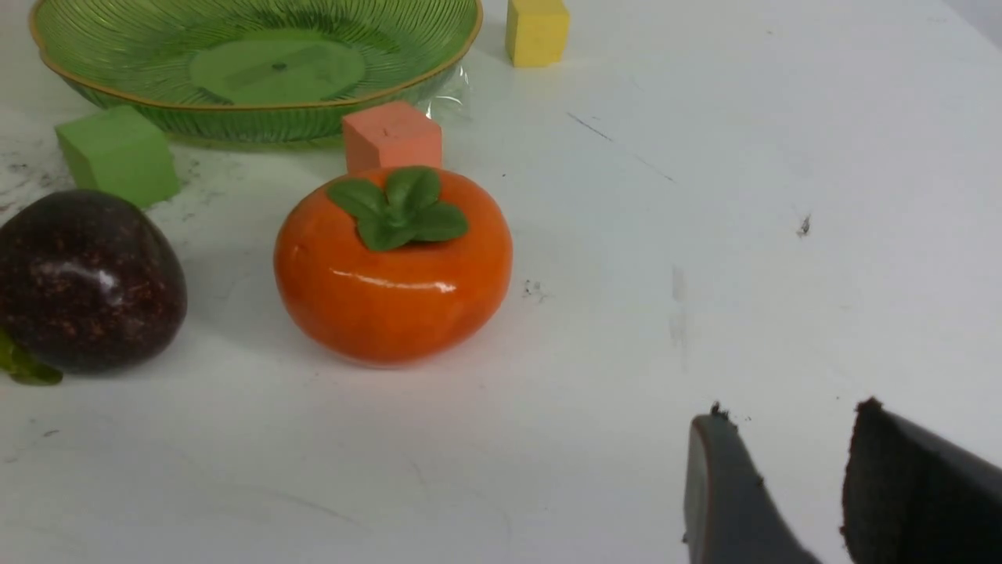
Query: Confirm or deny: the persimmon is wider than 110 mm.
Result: no
